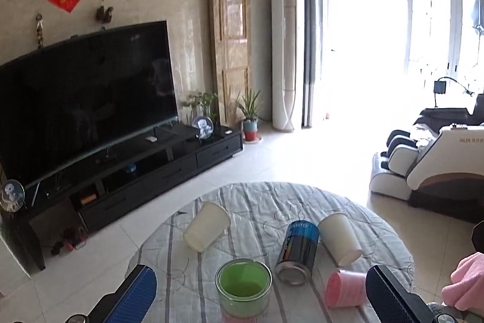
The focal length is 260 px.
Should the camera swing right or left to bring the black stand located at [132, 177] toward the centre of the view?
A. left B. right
A
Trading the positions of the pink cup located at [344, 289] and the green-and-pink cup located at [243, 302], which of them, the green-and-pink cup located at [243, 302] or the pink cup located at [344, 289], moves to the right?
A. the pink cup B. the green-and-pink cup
B
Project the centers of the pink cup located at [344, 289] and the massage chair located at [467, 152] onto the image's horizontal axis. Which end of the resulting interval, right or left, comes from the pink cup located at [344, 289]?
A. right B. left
B
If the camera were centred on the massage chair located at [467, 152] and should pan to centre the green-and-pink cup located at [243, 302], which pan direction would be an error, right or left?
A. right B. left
A
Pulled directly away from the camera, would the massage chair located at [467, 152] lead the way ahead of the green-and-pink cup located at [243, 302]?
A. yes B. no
A
